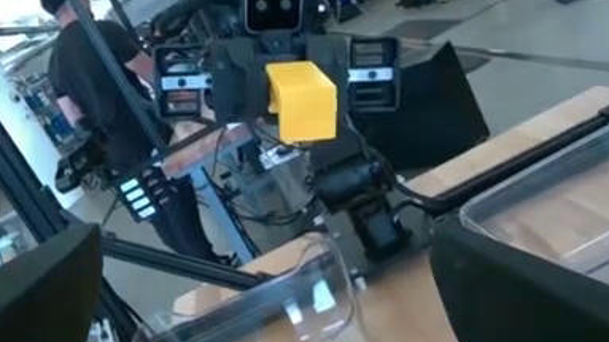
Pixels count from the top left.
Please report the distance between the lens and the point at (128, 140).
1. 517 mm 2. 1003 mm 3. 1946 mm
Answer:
3. 1946 mm
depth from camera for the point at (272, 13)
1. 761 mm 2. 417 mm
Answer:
2. 417 mm
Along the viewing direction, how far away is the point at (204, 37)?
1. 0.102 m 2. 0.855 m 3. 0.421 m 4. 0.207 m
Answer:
3. 0.421 m
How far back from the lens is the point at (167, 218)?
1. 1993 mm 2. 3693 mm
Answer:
1. 1993 mm
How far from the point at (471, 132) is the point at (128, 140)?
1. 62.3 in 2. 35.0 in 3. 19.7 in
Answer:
1. 62.3 in
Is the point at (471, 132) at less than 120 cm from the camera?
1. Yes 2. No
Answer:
2. No
